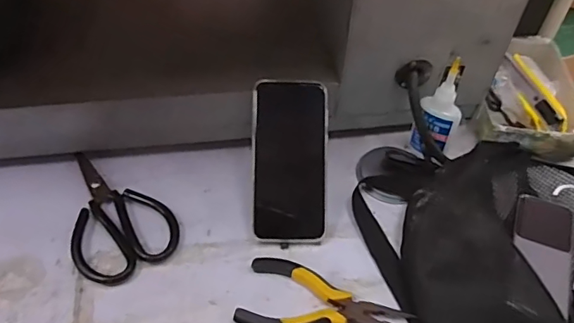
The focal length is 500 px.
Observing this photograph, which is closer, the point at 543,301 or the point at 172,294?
the point at 543,301

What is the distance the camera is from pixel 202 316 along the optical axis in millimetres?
456

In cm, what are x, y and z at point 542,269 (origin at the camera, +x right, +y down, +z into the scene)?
(22.7, 9.6, 44.0)

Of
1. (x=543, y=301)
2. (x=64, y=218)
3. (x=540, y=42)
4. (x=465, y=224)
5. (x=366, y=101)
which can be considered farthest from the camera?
(x=540, y=42)

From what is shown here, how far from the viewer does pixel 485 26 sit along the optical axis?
0.511 meters

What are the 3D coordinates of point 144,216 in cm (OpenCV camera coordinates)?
(-14.6, 5.6, 51.8)

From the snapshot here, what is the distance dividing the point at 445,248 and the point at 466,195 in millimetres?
54

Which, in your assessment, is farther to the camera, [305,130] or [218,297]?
[305,130]

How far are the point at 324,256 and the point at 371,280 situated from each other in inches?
2.02

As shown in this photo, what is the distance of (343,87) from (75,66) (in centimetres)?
29.0

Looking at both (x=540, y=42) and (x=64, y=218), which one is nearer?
(x=64, y=218)

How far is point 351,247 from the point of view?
0.505 m

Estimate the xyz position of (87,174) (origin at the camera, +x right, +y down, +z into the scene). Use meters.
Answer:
(-0.213, 0.014, 0.540)

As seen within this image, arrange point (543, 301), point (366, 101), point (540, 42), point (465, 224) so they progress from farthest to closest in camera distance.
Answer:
point (540, 42) > point (366, 101) > point (465, 224) > point (543, 301)

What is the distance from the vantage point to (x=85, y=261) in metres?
0.483

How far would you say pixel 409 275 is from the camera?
1.520ft

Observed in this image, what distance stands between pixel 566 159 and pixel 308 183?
319 millimetres

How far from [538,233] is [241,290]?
28.5 cm

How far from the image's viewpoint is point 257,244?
1.667ft

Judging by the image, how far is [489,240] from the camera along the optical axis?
45.1 cm

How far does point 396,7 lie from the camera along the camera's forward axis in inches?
18.89

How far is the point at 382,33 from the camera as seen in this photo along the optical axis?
19.69 inches

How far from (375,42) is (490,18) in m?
0.118
